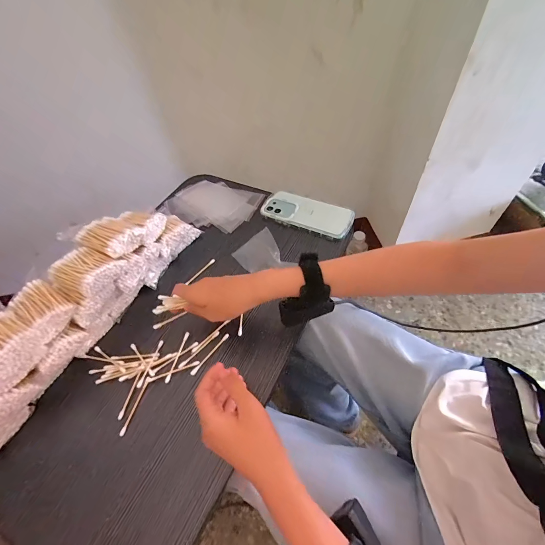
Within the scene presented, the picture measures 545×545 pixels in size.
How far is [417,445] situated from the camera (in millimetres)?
371

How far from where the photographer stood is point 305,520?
242 mm

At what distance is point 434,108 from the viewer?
69.5cm

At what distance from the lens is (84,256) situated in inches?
16.00

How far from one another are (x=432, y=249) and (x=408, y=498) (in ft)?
0.979

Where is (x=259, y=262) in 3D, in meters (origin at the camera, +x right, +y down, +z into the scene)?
(-0.019, -0.016, 0.458)

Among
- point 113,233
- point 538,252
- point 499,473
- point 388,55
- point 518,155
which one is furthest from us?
point 518,155

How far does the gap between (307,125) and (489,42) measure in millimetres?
367

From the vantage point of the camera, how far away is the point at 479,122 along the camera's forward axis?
0.555 meters

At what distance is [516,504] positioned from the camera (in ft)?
0.904

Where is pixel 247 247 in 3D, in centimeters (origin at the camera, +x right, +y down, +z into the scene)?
(-4.1, -4.5, 49.8)

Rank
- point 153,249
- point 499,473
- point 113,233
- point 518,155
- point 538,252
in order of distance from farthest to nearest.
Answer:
1. point 518,155
2. point 153,249
3. point 113,233
4. point 499,473
5. point 538,252

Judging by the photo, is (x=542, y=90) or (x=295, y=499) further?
(x=542, y=90)

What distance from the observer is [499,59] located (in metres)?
0.477

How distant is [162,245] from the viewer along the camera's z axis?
18.46 inches

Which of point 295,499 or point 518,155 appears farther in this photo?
point 518,155

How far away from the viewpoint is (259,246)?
0.480 metres

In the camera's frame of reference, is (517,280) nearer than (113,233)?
Yes

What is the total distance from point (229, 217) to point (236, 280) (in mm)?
232

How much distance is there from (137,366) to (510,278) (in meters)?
0.453

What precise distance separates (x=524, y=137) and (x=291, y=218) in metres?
0.615

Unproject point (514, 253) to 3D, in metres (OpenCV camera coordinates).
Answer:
(0.226, -0.018, 0.250)

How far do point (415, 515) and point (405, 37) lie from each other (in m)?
0.699
